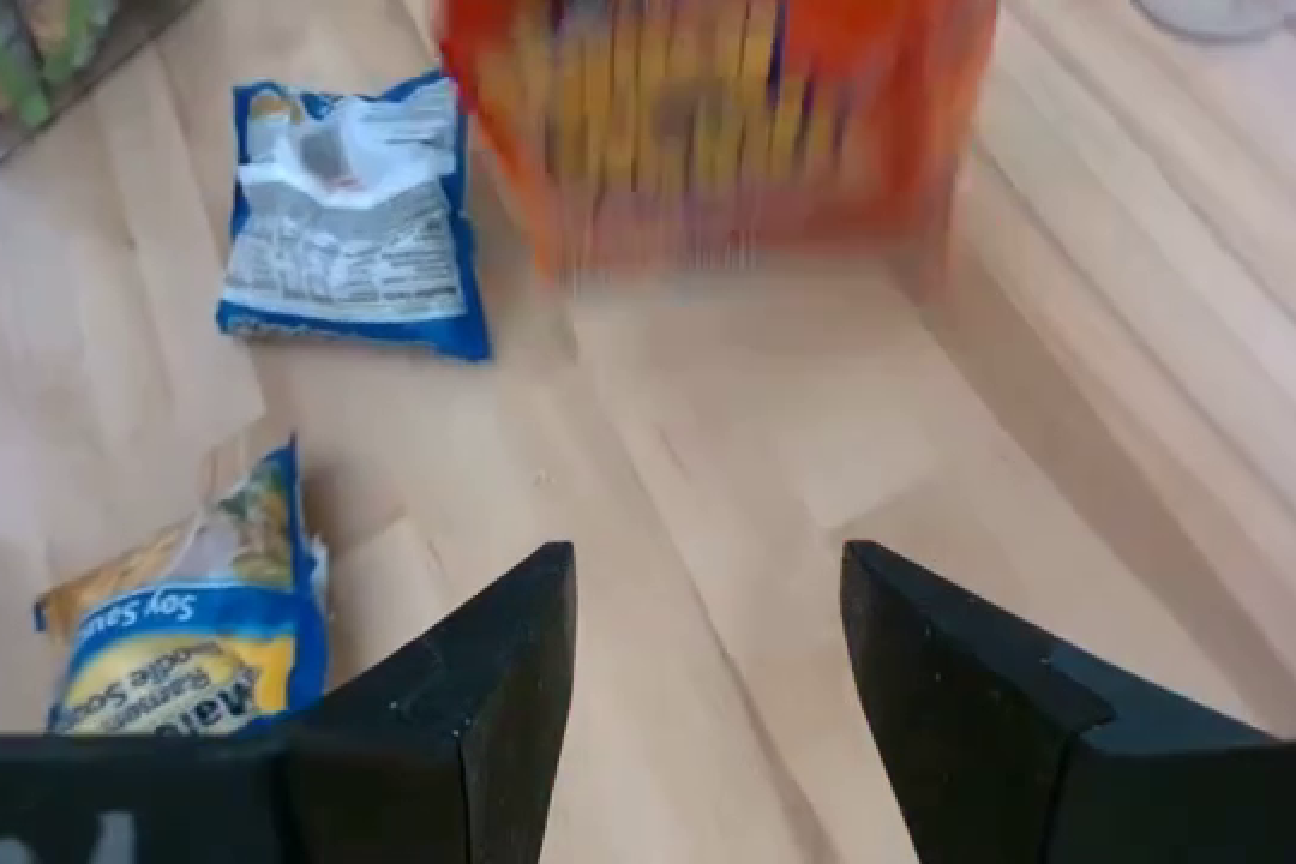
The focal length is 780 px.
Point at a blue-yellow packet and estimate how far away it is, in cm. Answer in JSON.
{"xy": [188, 625], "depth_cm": 27.6}
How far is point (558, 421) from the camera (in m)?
0.299
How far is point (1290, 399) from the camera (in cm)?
22.8
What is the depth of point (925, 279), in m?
0.268
